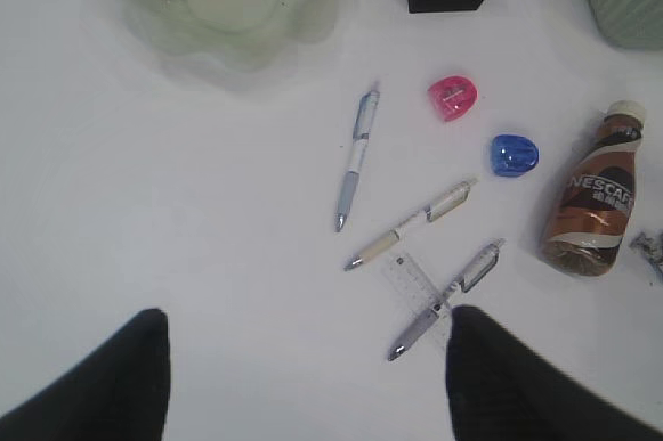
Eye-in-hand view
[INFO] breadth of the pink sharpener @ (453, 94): 4 cm
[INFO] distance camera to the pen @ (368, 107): 51 cm
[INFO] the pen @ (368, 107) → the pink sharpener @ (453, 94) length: 8 cm
